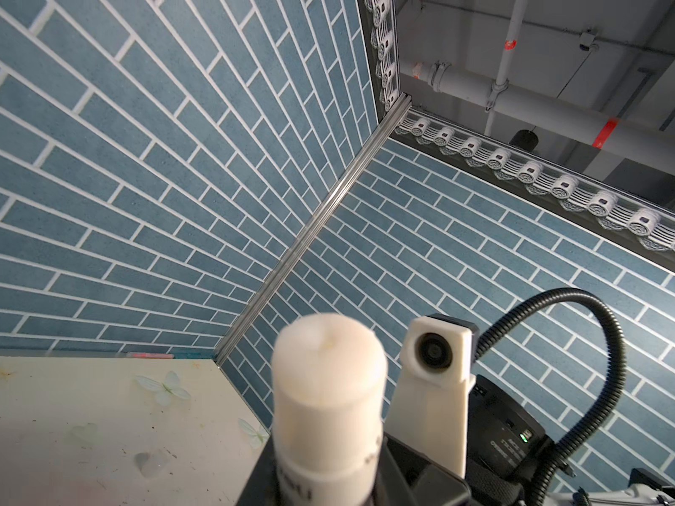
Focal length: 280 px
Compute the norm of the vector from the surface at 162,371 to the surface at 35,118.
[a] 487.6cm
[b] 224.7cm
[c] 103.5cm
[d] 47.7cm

d

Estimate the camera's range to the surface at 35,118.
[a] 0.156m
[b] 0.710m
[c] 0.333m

c

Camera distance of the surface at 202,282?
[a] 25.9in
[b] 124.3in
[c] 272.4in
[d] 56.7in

a

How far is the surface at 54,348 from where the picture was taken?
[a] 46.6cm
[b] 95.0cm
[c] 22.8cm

a

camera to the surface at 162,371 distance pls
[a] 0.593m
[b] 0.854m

a

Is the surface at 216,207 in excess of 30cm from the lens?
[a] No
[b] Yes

b

